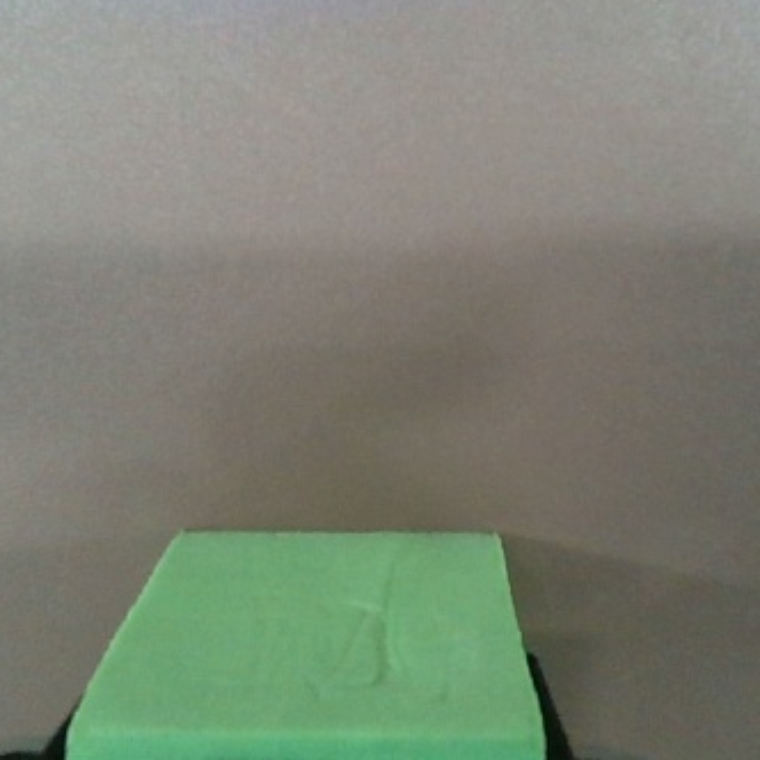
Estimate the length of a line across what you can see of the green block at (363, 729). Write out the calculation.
Physical span ≈ 5.6 cm
Endpoints: (72, 729), (541, 729)
Span in pixels = 541 - 72 = 469 px
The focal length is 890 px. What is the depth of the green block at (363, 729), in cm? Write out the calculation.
Distance = focal length · physical span / span in pixels = 890 · 5.6 / 469 = 10.6 cm
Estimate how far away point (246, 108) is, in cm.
14.2
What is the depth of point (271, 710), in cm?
10.6
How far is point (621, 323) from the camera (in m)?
0.150
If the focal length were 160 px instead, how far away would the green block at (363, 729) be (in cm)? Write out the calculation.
Distance = focal length · physical span / span in pixels = 160 · 5.6 / 469 = 1.9 cm
